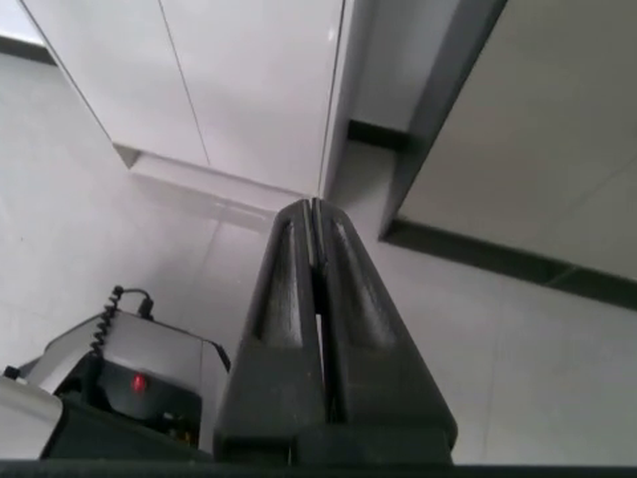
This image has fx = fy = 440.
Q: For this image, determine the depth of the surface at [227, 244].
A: 118 cm
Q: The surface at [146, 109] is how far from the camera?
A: 104 cm
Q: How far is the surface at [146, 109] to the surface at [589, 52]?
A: 90 cm
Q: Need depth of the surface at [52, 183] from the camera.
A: 118 cm
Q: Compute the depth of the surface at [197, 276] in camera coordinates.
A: 115 cm
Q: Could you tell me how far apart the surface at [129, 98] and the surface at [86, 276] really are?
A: 49 cm
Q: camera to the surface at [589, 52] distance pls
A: 61 cm
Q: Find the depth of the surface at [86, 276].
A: 113 cm
